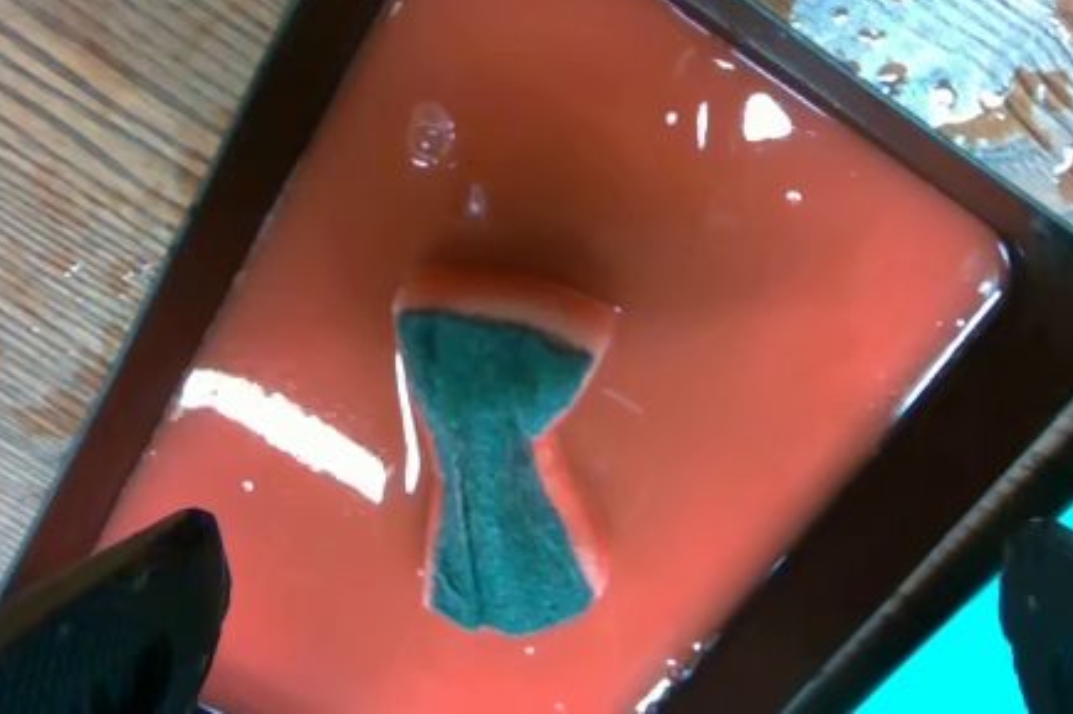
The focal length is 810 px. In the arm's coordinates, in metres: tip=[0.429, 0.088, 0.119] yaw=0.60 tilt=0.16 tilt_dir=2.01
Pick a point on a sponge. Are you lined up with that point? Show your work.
Sponge: pixel (500, 332)
Going straight down, the gripper lands at: (601, 268)
Offset right in the image: about -0.023 m
Offset up in the image: about -0.009 m
Image right, in the arm's axes = (cos(yaw), sin(yaw)) = (cos(0.60), sin(0.60)) = (0.825, 0.565)
Image up, in the arm's axes = (-sin(yaw), cos(yaw)) = (-0.565, 0.825)
Move = offset right * image right + offset up * image up = -0.023 * (0.825, 0.565) + (-0.009) * (-0.565, 0.825) = (-0.014, -0.020) m
Goal = tip + move = (0.429, 0.088) + (-0.014, -0.020) = (0.415, 0.068) m
Length of the move = sqrt((-0.014)^2 + (-0.020)^2) = 0.024 m
Lined up (within 0.02 m)? 0.024 >= 0.02, so no
